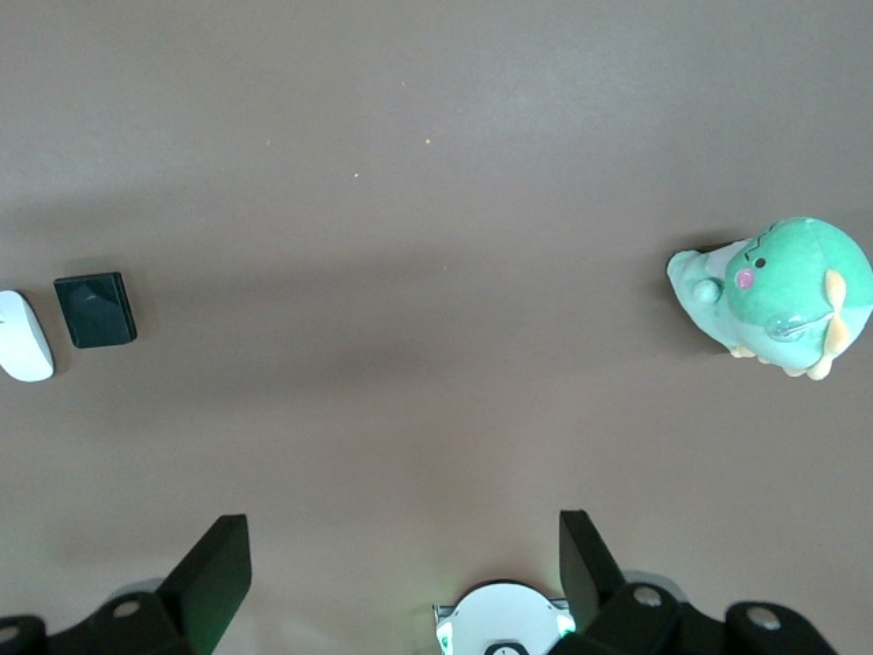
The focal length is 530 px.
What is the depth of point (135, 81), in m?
0.542
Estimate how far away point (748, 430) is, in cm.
62.9
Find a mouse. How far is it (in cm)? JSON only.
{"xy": [25, 355], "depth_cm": 62.9}
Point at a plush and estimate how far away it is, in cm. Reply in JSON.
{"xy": [783, 296], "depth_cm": 41.1}
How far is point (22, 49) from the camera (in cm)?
53.8
